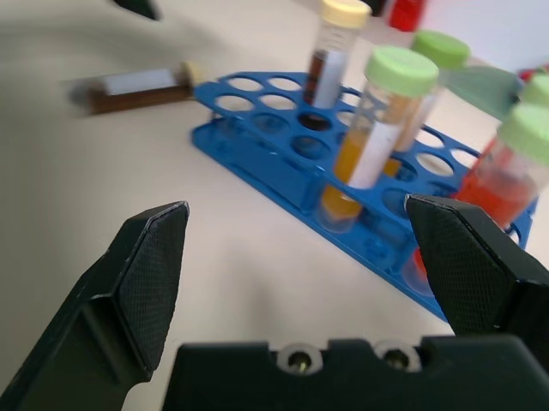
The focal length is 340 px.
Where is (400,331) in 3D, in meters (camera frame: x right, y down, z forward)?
(0.072, 0.071, 0.188)

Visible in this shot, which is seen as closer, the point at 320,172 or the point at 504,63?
the point at 320,172

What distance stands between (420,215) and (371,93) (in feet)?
0.31

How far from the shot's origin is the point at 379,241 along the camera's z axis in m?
0.22

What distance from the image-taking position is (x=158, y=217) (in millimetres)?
84

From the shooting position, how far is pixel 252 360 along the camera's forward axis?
0.161 ft

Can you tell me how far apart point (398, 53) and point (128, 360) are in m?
0.17

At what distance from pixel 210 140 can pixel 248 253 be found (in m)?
0.11

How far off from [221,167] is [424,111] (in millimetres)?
147

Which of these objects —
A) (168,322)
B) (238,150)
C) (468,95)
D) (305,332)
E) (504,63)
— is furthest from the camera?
(504,63)

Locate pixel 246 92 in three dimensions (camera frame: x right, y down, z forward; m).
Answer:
(-0.019, -0.087, 0.261)

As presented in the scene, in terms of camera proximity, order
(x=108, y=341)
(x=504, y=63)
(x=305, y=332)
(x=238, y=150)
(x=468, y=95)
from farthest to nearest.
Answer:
(x=504, y=63), (x=468, y=95), (x=238, y=150), (x=305, y=332), (x=108, y=341)

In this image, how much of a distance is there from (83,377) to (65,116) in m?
0.26

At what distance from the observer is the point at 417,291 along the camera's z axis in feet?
0.67

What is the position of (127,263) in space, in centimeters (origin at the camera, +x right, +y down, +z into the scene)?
(-2.8, 1.1, 6.6)

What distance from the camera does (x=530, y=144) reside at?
0.476 ft

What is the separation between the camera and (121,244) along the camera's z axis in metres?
0.07

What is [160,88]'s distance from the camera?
0.29m

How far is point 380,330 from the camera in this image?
0.610ft

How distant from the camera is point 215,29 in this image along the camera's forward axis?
1.490 feet

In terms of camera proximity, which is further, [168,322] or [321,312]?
[321,312]

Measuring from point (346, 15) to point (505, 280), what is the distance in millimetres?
208

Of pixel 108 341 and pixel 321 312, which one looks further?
pixel 321 312
